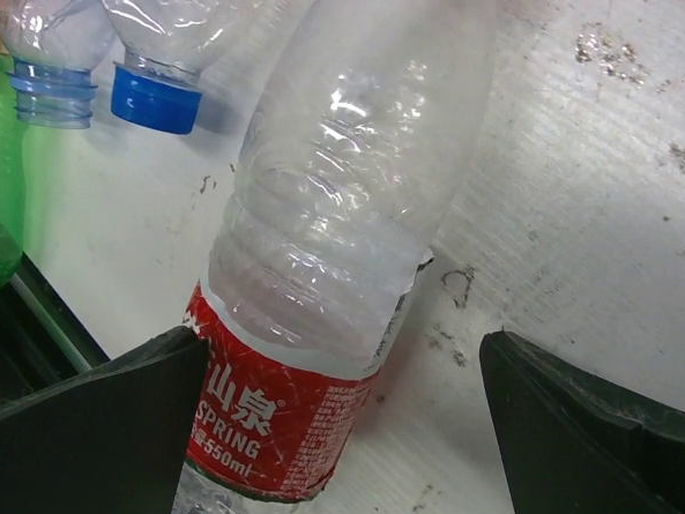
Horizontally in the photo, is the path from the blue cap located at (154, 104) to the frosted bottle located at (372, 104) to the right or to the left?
right
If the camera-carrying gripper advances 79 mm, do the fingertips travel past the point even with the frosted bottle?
yep
